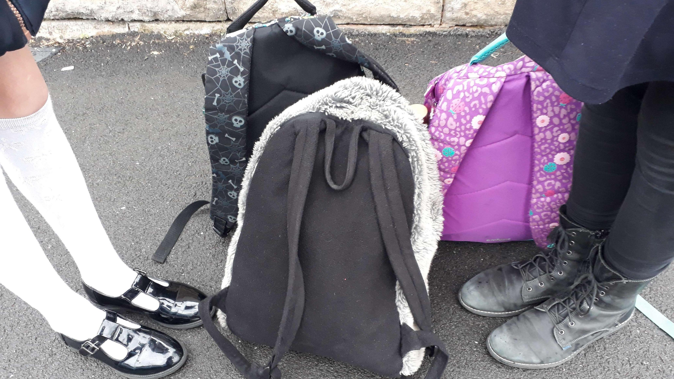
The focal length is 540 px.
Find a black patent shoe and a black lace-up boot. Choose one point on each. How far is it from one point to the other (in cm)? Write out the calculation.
Black patent shoe: at (137, 347), depth: about 79.0 cm
Black lace-up boot: at (567, 320), depth: about 78.4 cm
Gap across the image: about 63.0 cm
Depth gap = 79.0 - 78.4 = 0.6 cm
Distance = sqrt(gap across the image^2 + depth gap^2) = sqrt(63.0^2 + 0.6^2) = 63.0 cm
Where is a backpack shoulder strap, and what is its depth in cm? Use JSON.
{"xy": [402, 249], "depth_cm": 70.9}
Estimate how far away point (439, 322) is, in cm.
85.7
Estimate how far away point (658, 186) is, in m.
0.612
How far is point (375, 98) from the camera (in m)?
0.714
